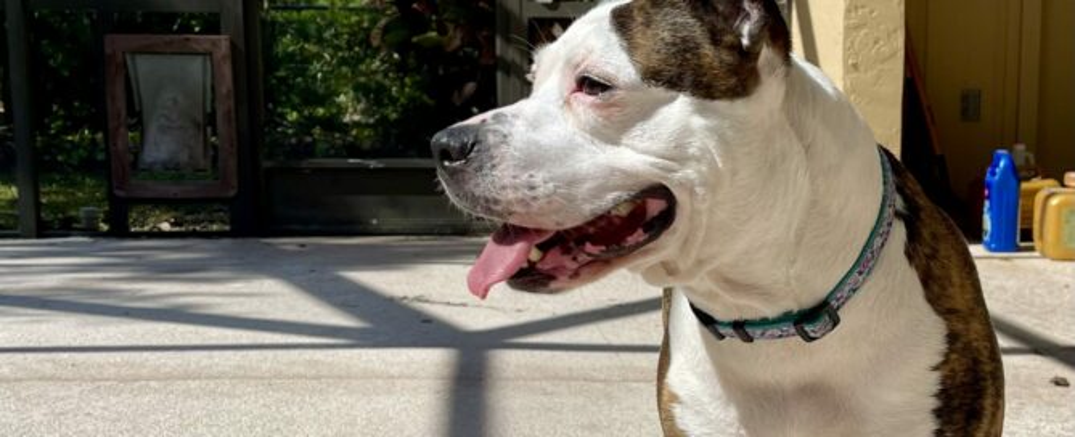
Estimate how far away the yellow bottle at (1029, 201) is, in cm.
726.6
